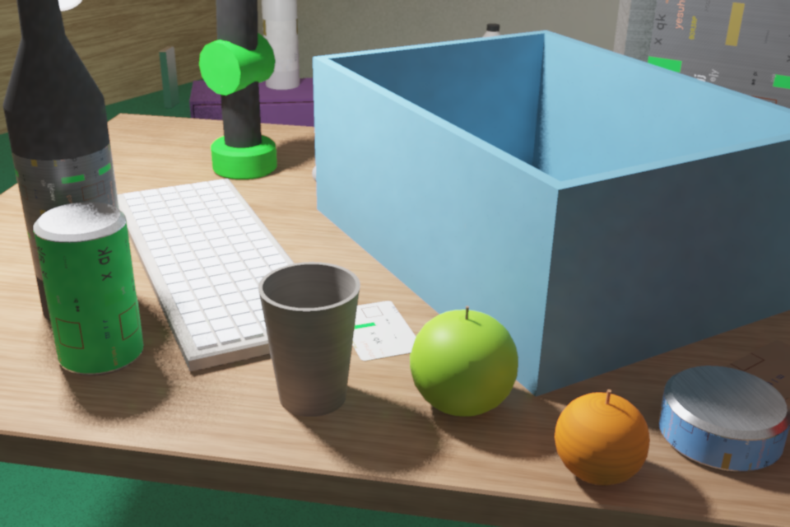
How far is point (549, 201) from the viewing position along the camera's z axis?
1.984ft

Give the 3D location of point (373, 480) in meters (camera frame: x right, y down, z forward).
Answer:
(-0.015, 0.145, 0.587)

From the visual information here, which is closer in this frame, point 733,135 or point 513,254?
point 513,254

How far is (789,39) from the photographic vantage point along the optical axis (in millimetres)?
842

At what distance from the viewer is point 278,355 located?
622 mm

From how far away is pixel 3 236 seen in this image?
2.968 feet

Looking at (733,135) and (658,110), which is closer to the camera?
(733,135)

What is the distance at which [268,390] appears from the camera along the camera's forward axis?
672mm

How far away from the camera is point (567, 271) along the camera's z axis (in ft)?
2.069

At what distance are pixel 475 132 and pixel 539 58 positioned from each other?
11.5cm

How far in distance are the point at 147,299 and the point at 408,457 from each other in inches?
12.45

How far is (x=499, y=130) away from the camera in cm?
104.8

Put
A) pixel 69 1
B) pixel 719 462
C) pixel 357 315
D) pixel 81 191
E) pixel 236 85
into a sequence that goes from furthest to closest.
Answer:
pixel 69 1
pixel 236 85
pixel 357 315
pixel 81 191
pixel 719 462

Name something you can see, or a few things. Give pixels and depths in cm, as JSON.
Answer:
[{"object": "card", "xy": [381, 332], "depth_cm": 74.9}]

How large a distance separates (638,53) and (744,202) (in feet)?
3.801

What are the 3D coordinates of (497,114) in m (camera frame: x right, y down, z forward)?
(0.121, -0.176, 1.036)

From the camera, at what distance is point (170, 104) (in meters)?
3.817

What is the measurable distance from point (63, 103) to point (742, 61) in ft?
2.083
